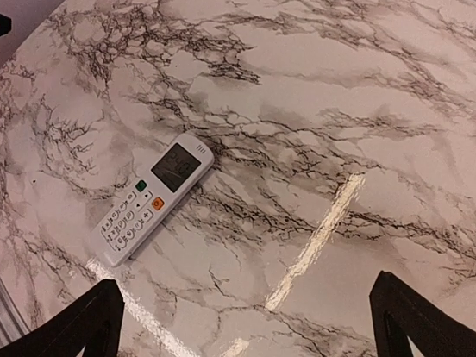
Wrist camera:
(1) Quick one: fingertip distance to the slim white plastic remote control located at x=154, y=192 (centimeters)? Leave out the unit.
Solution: 18.0
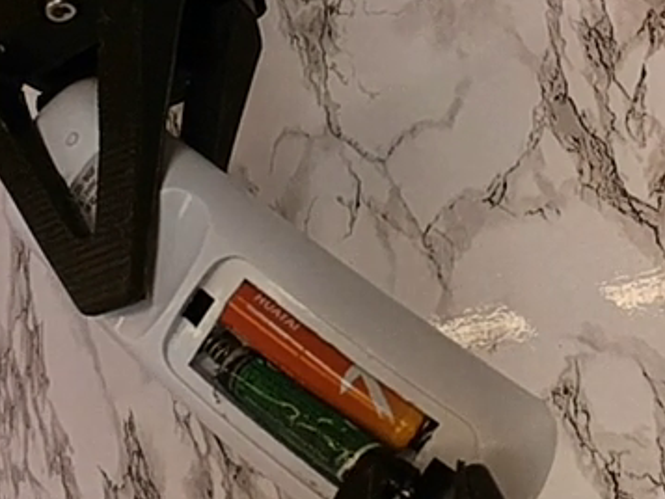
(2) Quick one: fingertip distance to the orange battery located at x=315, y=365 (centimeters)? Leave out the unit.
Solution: 2.9
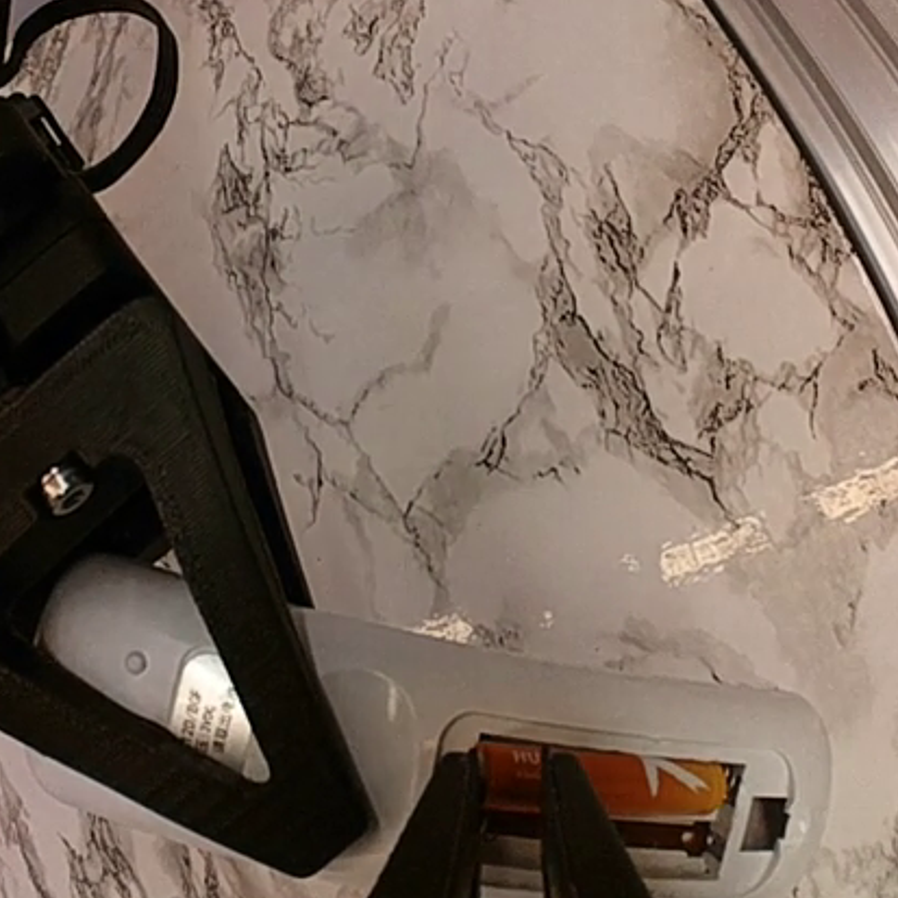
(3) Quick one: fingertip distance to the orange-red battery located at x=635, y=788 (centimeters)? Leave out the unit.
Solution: 2.2
